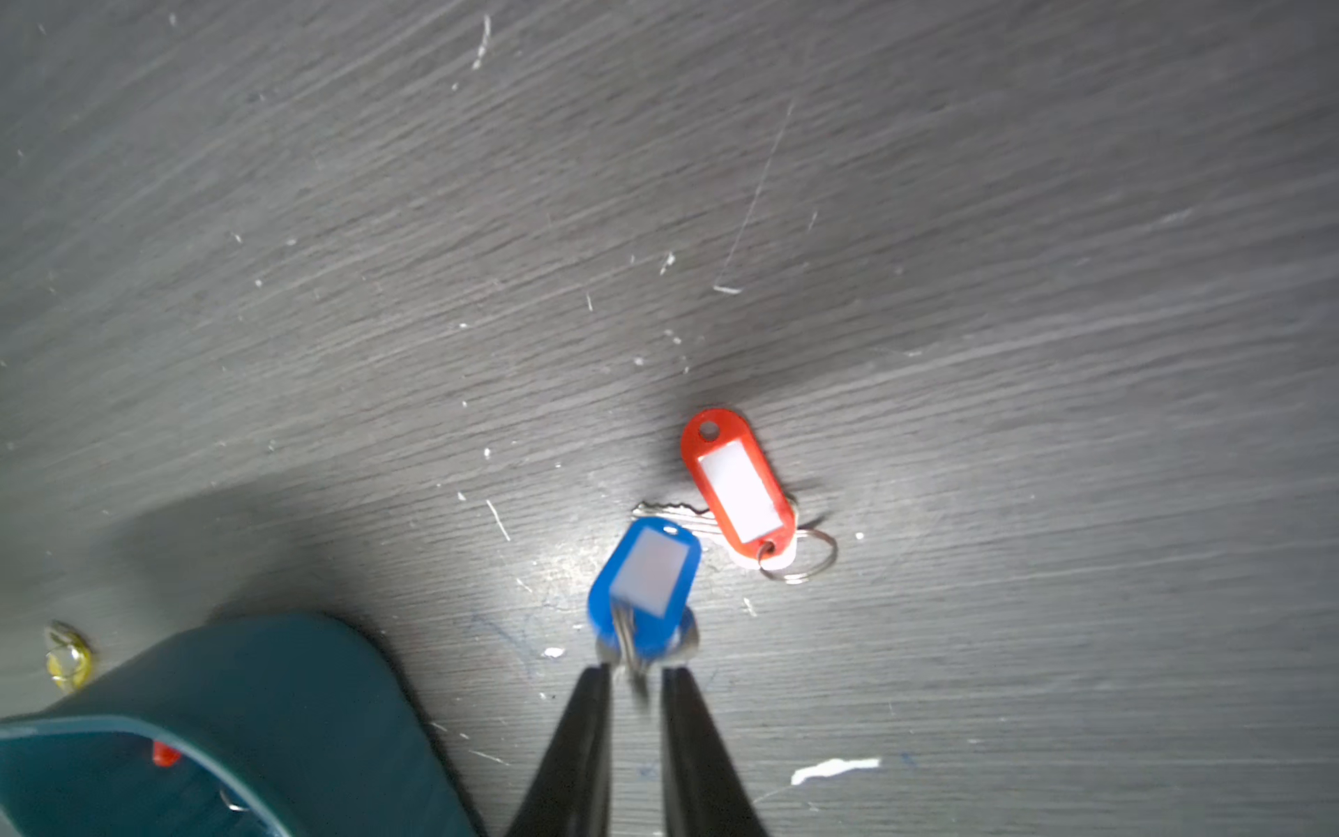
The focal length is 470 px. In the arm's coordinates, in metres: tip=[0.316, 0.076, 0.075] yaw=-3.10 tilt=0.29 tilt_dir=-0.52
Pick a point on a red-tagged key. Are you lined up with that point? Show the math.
Red-tagged key: at (718, 446)
Where the gripper would land: (662, 652)
Gap right in the image ≈ 0.005 m
Gap up in the image ≈ 0.028 m
Image right, in the arm's axes = (cos(yaw), sin(yaw)) = (cos(-3.10), sin(-3.10)) = (-0.999, -0.042)
Image up, in the arm's axes = (-sin(yaw), cos(yaw)) = (0.042, -0.999)
Move = gap right × image right + gap up × image up = 0.005 × (-0.999, -0.042) + 0.028 × (0.042, -0.999) = (-0.004, -0.028) m
Goal = tip + move = (0.316, 0.076) + (-0.004, -0.028) = (0.312, 0.048) m
Length of the move = √((-0.004)² + (-0.028)²) = 0.028 m
Lined up (within 0.02 m)? 0.028 ≥ 0.02, so no
